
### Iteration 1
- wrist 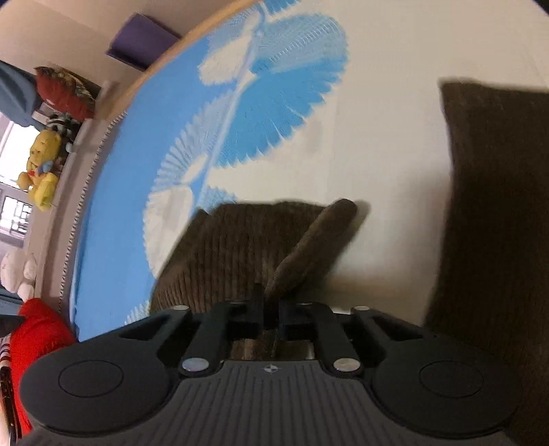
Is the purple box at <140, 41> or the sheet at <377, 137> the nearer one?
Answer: sheet
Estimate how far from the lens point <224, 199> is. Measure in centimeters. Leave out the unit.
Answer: 26.9
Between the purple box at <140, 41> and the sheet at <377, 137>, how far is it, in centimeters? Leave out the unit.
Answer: 102.5

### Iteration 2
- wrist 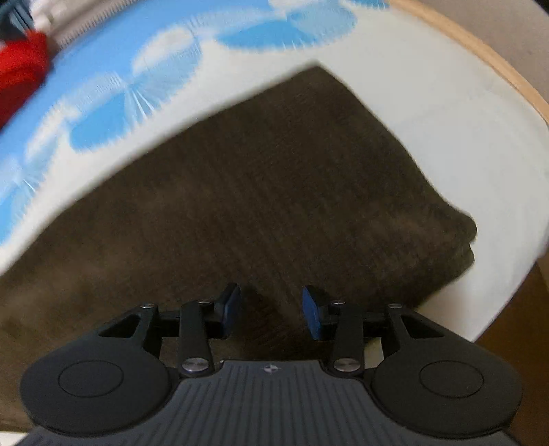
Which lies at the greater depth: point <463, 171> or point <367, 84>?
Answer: point <367, 84>
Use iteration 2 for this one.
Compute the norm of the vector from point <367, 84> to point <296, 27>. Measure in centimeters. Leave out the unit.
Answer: 19.1
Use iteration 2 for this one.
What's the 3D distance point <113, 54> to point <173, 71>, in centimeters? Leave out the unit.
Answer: 29.8
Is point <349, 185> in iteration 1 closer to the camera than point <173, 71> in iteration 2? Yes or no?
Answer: yes
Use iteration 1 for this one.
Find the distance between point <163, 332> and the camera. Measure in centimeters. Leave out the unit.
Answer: 7.2
